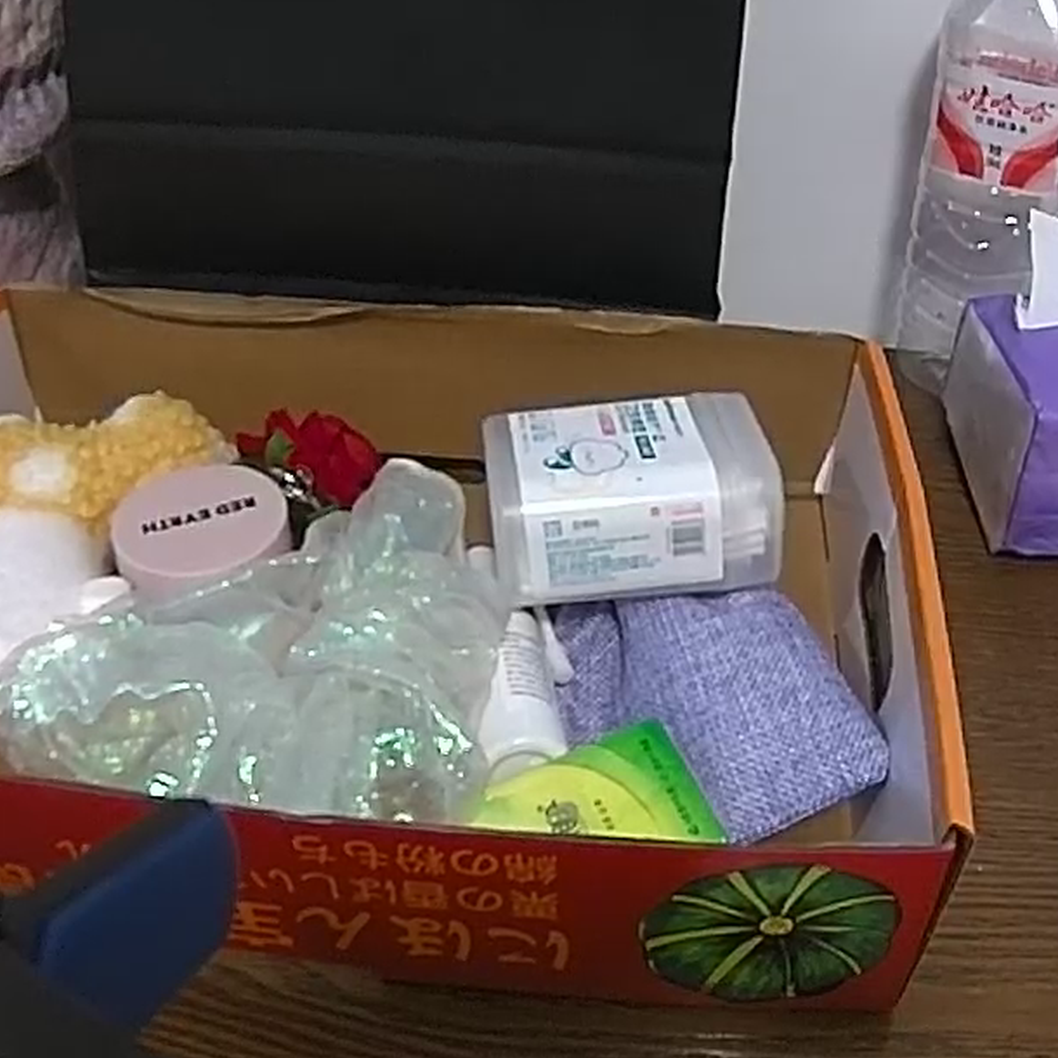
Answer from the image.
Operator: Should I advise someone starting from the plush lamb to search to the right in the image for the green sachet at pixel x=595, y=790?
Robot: yes
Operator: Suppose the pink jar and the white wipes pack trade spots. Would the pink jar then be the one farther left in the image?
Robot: no
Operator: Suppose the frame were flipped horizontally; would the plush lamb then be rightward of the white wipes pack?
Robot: yes
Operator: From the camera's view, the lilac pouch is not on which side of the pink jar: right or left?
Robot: left
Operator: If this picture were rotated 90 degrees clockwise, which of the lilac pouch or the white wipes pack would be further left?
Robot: the lilac pouch
